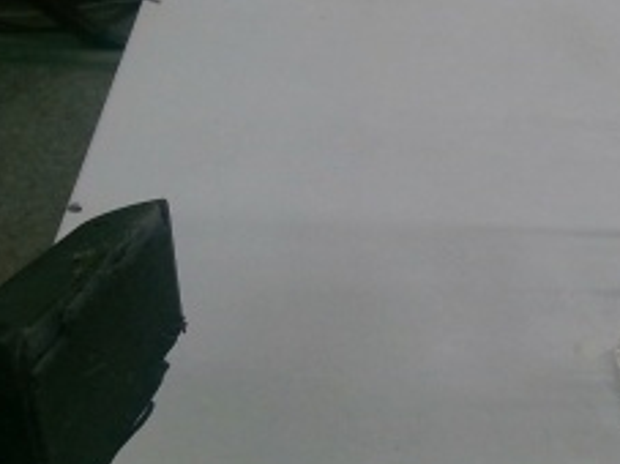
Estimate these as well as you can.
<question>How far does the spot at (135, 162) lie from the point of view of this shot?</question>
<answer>21.0 centimetres</answer>
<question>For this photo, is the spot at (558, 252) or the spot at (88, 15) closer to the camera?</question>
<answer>the spot at (558, 252)</answer>
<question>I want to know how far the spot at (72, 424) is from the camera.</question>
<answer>6.9 centimetres</answer>
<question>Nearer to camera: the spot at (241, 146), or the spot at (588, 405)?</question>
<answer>the spot at (588, 405)</answer>
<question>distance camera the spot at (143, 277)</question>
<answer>8.3 centimetres</answer>
